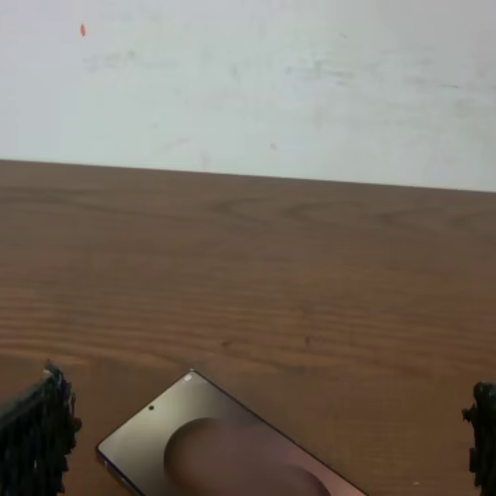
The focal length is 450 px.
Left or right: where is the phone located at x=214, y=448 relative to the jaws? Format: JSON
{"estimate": "left"}
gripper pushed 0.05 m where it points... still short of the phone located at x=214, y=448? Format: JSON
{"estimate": true}
